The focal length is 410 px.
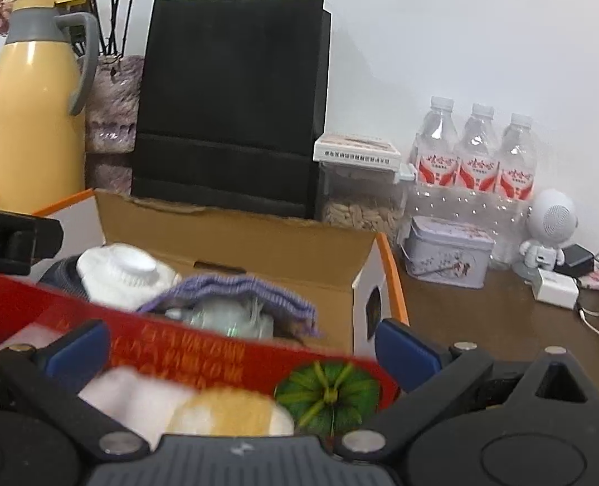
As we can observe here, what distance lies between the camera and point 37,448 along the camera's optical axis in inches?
1.85

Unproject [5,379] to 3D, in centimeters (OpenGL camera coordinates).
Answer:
(-6.0, -3.0, -6.7)

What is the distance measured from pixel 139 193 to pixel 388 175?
0.34 metres

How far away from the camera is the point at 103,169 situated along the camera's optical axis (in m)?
0.56

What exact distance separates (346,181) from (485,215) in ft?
0.71

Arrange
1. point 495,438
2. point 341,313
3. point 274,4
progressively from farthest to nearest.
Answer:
1. point 274,4
2. point 341,313
3. point 495,438

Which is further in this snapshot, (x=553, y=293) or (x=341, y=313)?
(x=553, y=293)

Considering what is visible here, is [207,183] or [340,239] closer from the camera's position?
[340,239]

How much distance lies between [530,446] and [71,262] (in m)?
0.34

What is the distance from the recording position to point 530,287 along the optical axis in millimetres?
511

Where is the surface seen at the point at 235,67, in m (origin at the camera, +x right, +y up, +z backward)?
(-0.077, 0.224, -0.493)

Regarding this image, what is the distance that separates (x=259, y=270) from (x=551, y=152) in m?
0.48

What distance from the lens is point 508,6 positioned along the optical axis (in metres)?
0.49

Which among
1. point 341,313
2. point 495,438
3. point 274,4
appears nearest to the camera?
point 495,438

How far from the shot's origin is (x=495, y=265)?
574mm

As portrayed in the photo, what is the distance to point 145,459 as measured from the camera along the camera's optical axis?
2.01 inches

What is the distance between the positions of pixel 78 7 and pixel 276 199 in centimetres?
37.9

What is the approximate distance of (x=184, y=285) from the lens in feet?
0.78

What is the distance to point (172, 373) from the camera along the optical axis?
8.87 inches

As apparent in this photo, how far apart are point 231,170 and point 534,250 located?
0.45 metres

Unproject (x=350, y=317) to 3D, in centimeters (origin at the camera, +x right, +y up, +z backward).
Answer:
(4.9, -7.0, -38.9)

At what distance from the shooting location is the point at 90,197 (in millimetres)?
425

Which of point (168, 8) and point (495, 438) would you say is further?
point (168, 8)
